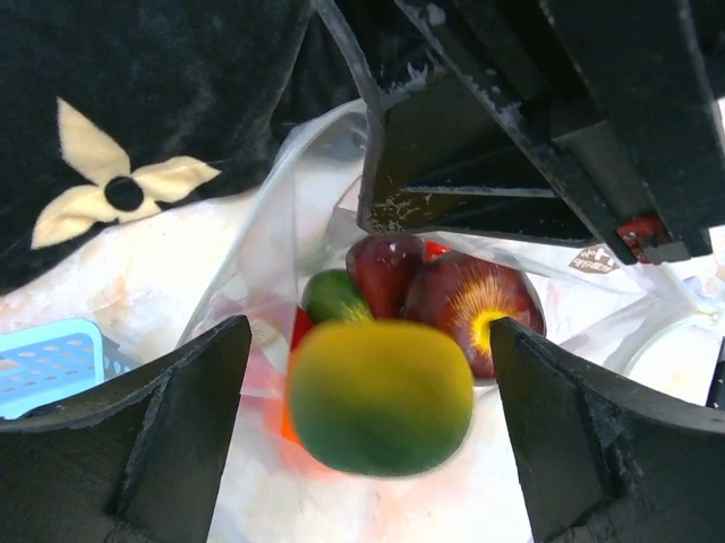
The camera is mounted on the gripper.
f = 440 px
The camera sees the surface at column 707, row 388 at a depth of 344 millimetres.
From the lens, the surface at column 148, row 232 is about 394 millimetres away.
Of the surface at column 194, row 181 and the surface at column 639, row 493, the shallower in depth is the surface at column 639, row 493.
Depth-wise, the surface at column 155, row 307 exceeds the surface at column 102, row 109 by 50 millimetres.
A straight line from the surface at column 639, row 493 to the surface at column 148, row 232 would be 410 millimetres long.
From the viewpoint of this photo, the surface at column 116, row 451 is 73 millimetres away.
